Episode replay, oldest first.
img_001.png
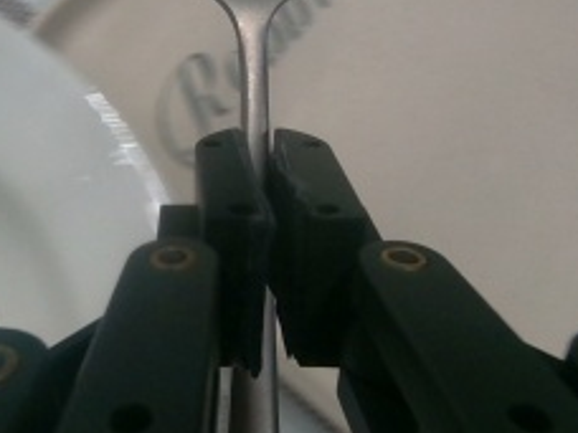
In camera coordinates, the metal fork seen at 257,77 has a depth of 12.5 centimetres.
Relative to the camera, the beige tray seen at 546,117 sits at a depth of 20.6 centimetres.
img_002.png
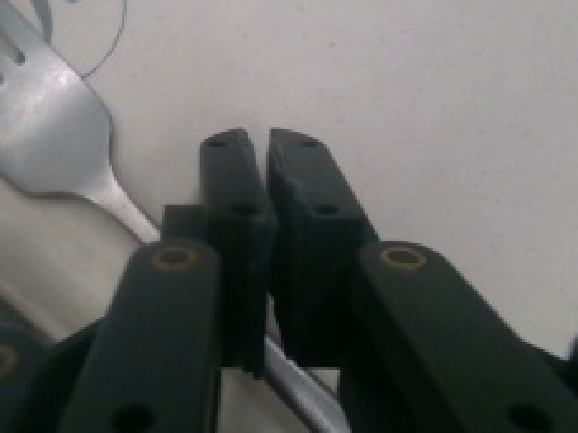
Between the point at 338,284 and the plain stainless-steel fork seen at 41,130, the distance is 6.3 centimetres.
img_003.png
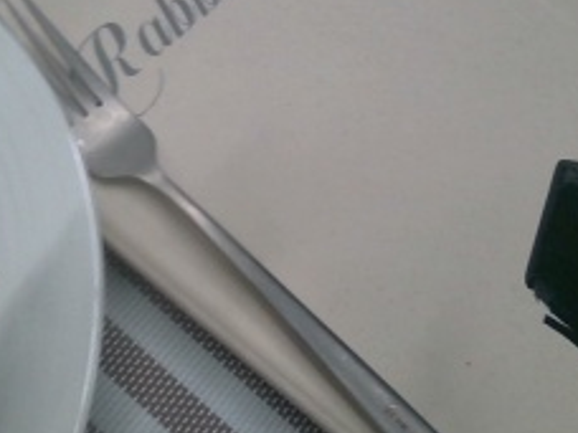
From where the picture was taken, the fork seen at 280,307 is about 15.6 centimetres away.
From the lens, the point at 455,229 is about 18.8 centimetres away.
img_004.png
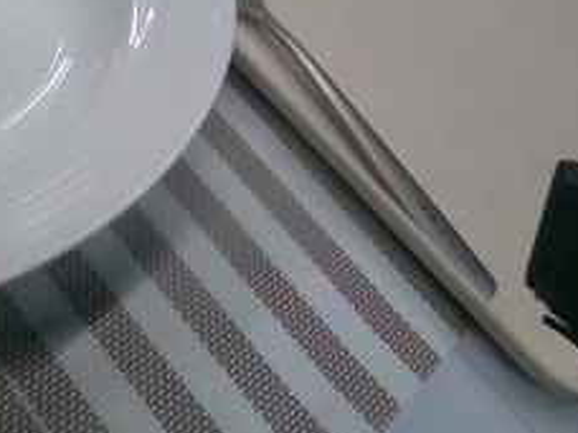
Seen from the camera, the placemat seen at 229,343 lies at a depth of 15.5 centimetres.
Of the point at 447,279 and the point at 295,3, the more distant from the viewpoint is the point at 295,3.
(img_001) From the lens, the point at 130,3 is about 16.7 centimetres away.
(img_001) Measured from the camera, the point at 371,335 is 7.7 centimetres away.
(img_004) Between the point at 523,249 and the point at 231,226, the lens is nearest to the point at 231,226.
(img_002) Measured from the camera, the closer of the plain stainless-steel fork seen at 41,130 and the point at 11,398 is the point at 11,398.
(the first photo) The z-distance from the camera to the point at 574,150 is 20.7 centimetres.
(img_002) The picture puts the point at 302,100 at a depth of 11.5 centimetres.
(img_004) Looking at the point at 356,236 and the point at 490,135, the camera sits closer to the point at 356,236.
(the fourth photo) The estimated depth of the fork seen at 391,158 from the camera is 20.0 centimetres.
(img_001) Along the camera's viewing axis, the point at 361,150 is 18.3 centimetres out.
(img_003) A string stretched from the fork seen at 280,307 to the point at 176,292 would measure 3.0 centimetres.
